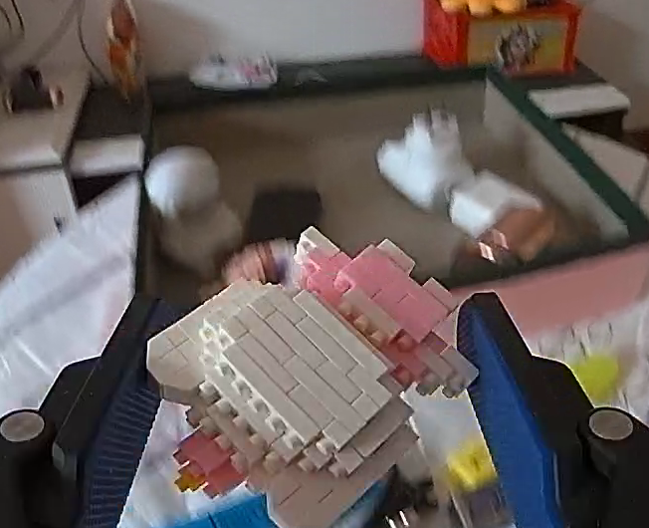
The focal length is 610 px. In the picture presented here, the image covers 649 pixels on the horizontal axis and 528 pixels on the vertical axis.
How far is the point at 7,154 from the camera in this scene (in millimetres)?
1028

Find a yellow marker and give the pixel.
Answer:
[594,372]

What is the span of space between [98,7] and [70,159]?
0.394 meters

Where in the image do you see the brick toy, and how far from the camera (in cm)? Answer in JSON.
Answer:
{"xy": [296, 375], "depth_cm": 9.2}

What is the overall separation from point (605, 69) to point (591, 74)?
34.5 cm

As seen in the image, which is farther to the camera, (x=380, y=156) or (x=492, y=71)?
(x=492, y=71)

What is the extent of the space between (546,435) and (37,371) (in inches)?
11.82

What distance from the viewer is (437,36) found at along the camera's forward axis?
1307mm

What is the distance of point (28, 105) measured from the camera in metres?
1.137

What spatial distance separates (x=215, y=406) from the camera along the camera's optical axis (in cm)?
9.4

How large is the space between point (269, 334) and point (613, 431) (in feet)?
0.176

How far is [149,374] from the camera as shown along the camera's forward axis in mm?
98

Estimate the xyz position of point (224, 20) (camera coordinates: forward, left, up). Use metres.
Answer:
(1.292, 0.227, 0.543)

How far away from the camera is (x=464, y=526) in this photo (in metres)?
0.239

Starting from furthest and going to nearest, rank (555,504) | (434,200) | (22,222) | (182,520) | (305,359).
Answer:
(22,222)
(434,200)
(182,520)
(305,359)
(555,504)

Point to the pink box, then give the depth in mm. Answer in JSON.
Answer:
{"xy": [554, 290], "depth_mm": 311}

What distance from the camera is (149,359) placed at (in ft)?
0.320

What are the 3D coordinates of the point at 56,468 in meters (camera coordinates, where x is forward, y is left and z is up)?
(0.074, 0.035, -0.029)

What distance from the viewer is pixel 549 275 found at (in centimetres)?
30.3

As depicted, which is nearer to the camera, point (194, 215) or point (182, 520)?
point (182, 520)
